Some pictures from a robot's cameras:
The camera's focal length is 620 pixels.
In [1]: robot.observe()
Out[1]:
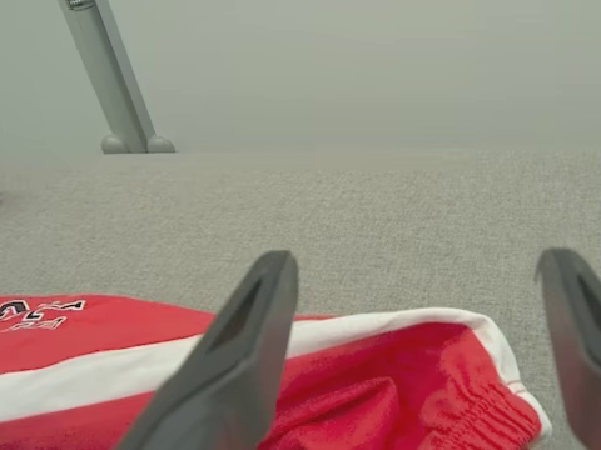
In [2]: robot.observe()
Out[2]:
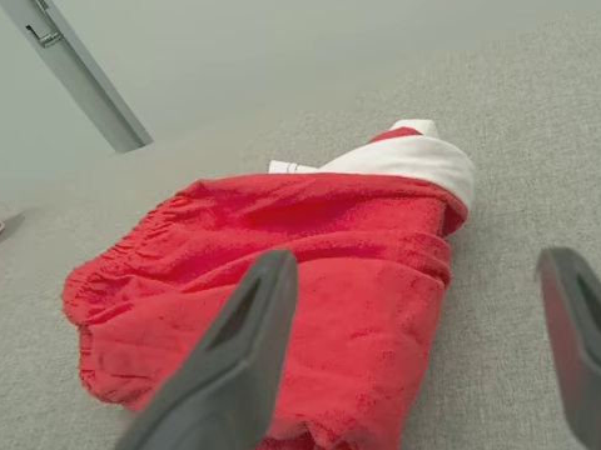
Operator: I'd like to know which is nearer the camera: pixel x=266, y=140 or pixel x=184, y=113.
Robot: In the depth comparison of pixel x=266, y=140 and pixel x=184, y=113, the closer one is pixel x=266, y=140.
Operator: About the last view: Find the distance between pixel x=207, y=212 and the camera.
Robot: Relative to the camera, pixel x=207, y=212 sits at a depth of 11.1 inches.
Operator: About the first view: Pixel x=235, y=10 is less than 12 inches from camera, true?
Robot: no
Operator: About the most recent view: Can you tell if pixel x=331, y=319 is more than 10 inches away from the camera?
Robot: no
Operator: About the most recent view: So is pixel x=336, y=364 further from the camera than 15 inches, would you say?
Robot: no
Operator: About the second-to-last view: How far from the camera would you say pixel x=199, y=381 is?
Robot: The camera is separated from pixel x=199, y=381 by 3.2 inches.
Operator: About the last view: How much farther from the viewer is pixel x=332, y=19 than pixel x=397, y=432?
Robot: The distance from the camera to pixel x=332, y=19 exceeds that to pixel x=397, y=432 by 22.2 inches.
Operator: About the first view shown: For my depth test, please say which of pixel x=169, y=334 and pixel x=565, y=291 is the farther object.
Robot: From the camera's viewpoint, the farther of pixel x=169, y=334 and pixel x=565, y=291 is pixel x=169, y=334.
